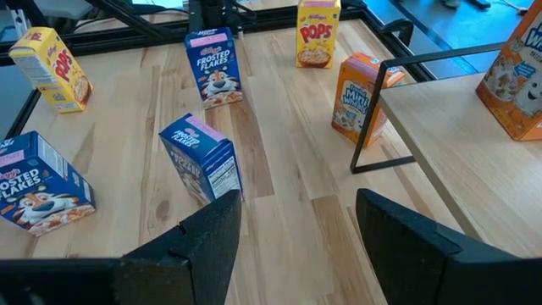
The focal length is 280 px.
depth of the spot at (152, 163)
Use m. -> Roughly 0.422 m from the viewpoint.
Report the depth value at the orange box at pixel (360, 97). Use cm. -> About 37.8 cm.
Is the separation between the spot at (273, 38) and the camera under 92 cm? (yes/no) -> yes
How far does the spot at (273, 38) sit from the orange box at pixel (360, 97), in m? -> About 0.356 m.
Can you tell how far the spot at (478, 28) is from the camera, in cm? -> That's 235.5 cm.
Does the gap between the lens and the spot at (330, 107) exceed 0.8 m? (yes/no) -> no
